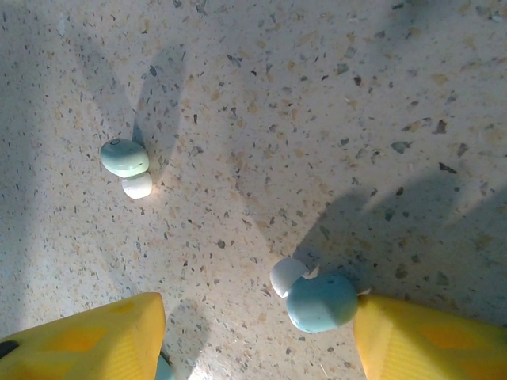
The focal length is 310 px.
Q: Looking at the earbud seen at (123, 157), how wide is it?
A: 15 mm
Q: What's the range from the camera to the earbud seen at (123, 157)?
A: 122 mm
Q: Determine the length of the earbud seen at (123, 157).
A: 26 mm
